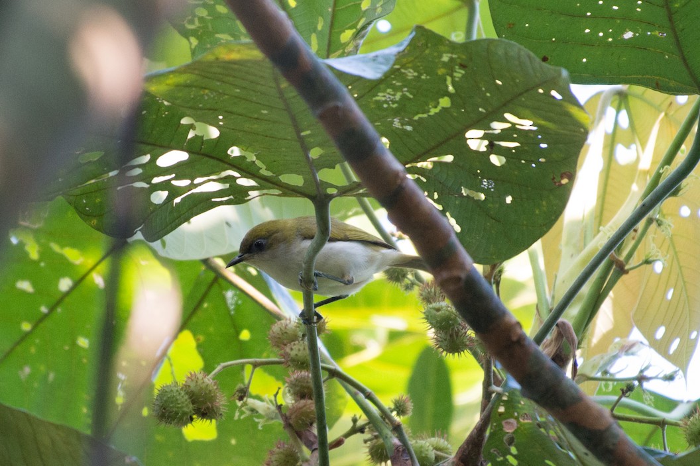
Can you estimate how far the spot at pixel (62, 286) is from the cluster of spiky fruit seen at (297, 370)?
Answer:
17.9 cm.
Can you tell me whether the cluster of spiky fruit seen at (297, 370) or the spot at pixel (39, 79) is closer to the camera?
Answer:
The spot at pixel (39, 79).
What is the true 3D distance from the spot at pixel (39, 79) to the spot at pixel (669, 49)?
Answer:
32.1 cm.
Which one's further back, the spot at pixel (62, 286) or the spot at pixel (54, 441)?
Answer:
The spot at pixel (62, 286).
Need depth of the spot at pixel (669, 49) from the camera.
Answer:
50.3 cm.
